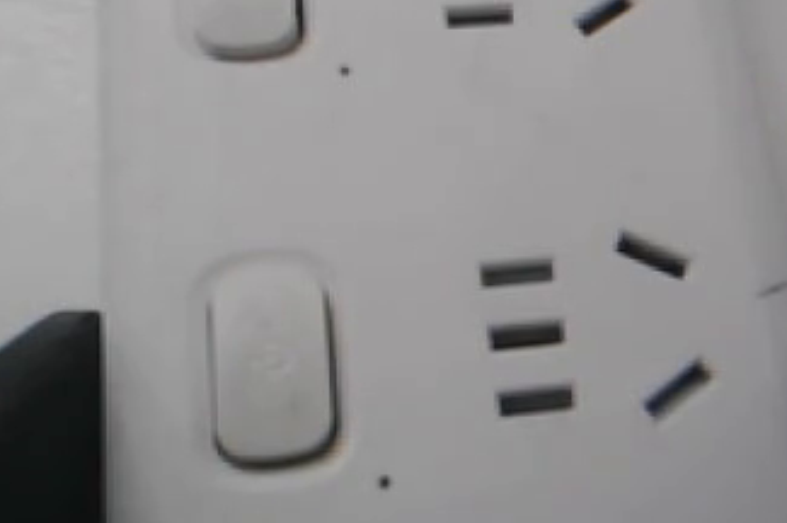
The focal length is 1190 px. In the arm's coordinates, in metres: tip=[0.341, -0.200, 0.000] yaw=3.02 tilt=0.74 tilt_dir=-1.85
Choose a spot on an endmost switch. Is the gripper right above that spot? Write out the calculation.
Endmost switch: at (267, 306)
Spot straight below the gripper: (486, 447)
Gap right in the image ~ -0.023 m
Gap up in the image ~ 0.012 m
Image right, in the arm's axes = (cos(yaw), sin(yaw)) = (cos(3.02), sin(3.02)) = (-0.993, 0.121)
Image up, in the arm's axes = (-sin(yaw), cos(yaw)) = (-0.121, -0.993)
Move = gap right * image right + gap up * image up = -0.023 * (-0.993, 0.121) + 0.012 * (-0.121, -0.993) = (0.021, -0.015) m
Goal = tip + move = (0.341, -0.200) + (0.021, -0.015) = (0.362, -0.215) m
Length of the move = sqrt(0.021**2 + (-0.015)**2) = 0.026 m
Lined up (within 0.02 m)? 0.026 >= 0.02, so no
